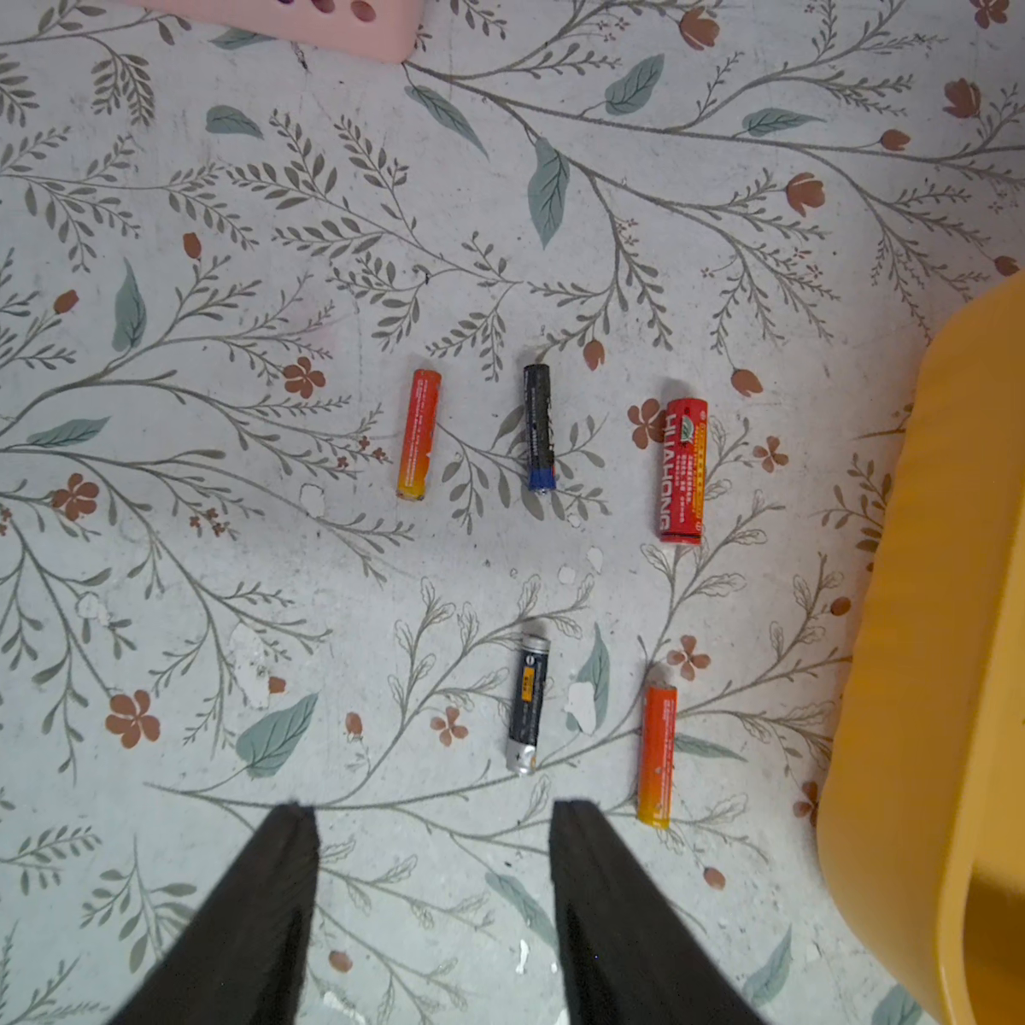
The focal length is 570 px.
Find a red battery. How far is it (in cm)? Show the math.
Location: (689, 411)
Edge pixels: (679, 542), (687, 398)
Span in pixels = √((687 − 679)² + (542 − 398)²) = 144 px
Real span ≈ 4.8 cm
Distance from the camera = focal length × real span ÷ span in pixels = 570 × 4.8 ÷ 144 = 19.0 cm
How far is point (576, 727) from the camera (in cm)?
20.1
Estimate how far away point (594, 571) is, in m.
0.207
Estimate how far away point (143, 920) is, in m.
0.193
